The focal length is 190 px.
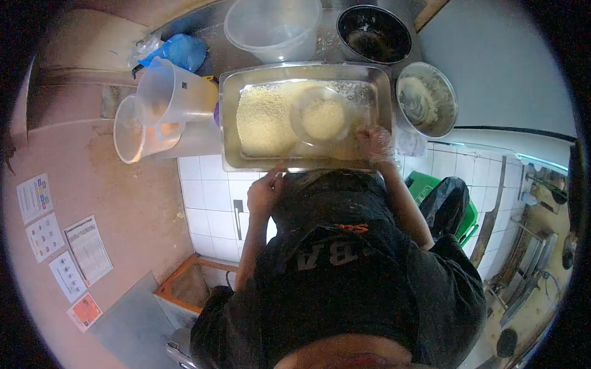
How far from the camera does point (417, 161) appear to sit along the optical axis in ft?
4.542

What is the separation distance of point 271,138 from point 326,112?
202 mm

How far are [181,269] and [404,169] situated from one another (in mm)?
2418

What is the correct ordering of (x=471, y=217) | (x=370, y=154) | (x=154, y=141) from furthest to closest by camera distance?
1. (x=471, y=217)
2. (x=154, y=141)
3. (x=370, y=154)

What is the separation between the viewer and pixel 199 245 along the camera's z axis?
1931 millimetres

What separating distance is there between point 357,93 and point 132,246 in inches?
70.67

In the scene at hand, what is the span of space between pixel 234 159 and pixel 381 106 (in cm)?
51.9

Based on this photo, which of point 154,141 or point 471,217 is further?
point 471,217

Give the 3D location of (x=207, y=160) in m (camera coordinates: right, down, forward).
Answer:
(-0.808, -0.224, 1.612)

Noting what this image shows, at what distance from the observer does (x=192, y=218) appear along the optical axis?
183.6 cm

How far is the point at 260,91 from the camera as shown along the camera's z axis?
58.9cm

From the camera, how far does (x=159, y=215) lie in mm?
1434

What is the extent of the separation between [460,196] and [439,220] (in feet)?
0.626

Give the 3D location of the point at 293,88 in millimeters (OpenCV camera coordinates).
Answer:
(-4, -317, 571)

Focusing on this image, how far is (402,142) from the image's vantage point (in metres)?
0.571

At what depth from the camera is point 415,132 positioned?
0.548m

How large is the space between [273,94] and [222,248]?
1.767 metres

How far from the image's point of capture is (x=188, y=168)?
5.453ft

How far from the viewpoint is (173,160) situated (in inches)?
64.14

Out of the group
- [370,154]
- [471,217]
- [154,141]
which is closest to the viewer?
[370,154]

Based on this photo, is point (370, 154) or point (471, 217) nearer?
point (370, 154)

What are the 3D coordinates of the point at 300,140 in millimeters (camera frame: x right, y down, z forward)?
(15, -140, 591)
